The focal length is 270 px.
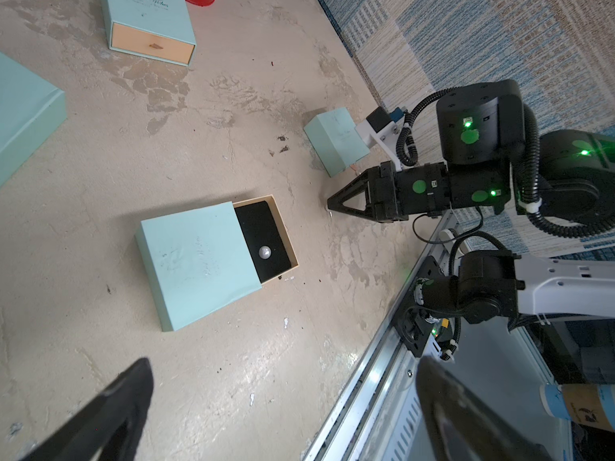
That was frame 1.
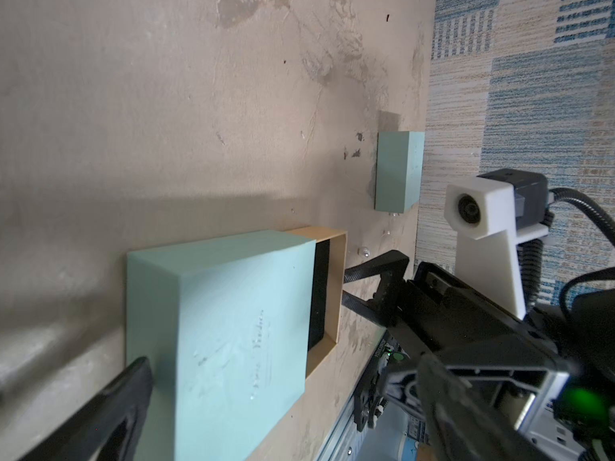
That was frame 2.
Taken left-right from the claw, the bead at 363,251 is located 90 mm to the right.
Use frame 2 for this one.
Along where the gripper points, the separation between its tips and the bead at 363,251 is 198 mm.
